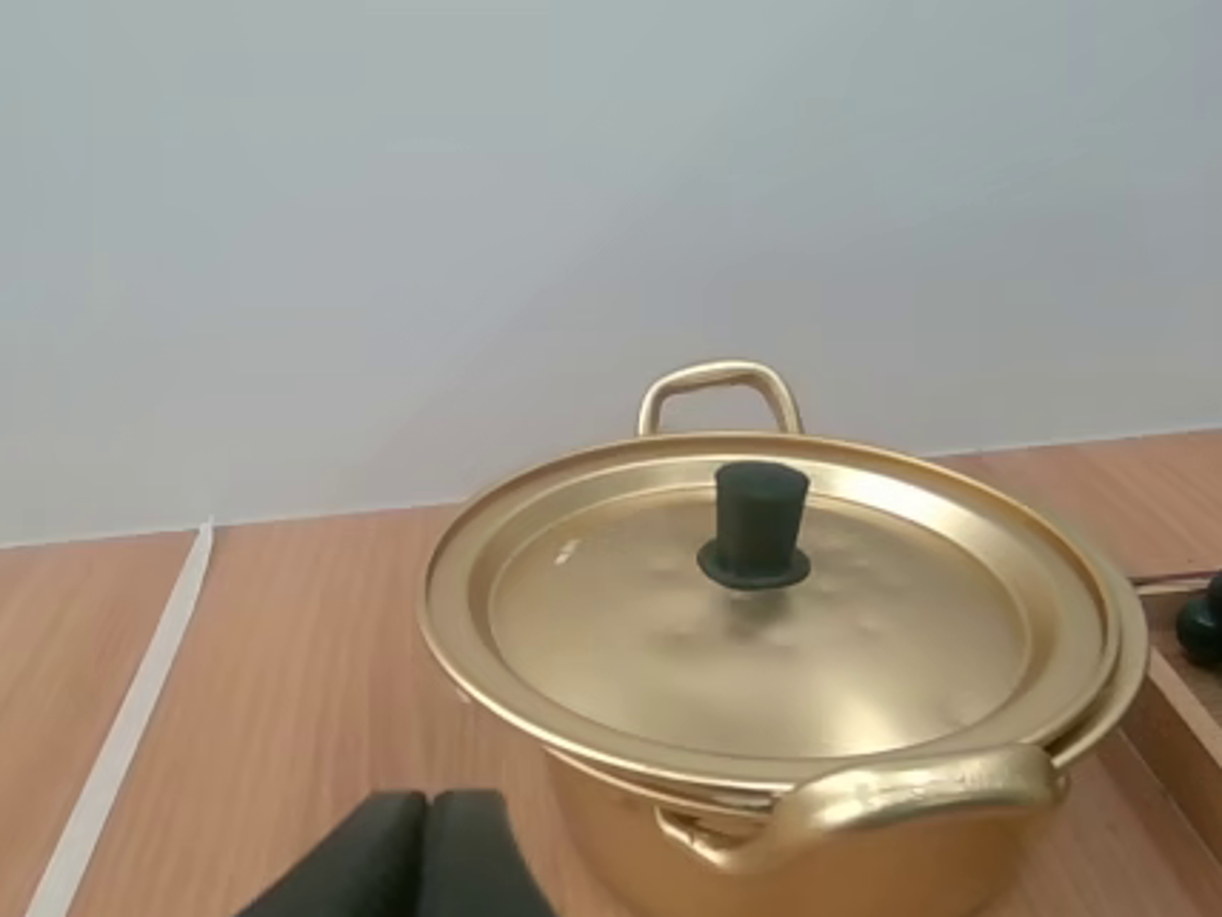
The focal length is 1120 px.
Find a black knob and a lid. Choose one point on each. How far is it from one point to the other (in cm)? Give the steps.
Black knob: at (760, 498), depth ≈ 26.4 cm
Lid: at (709, 612), depth ≈ 26.7 cm
Gap in the image plane ≈ 3.0 cm
Depth gap = 26.7 - 26.4 = 0.3 cm
Straight-line distance = √(gap in the image plane² + depth gap²) = √(3.0² + 0.3²) = 3.0 cm
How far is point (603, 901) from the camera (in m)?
0.295
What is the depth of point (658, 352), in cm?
46.6
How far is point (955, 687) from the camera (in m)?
0.249
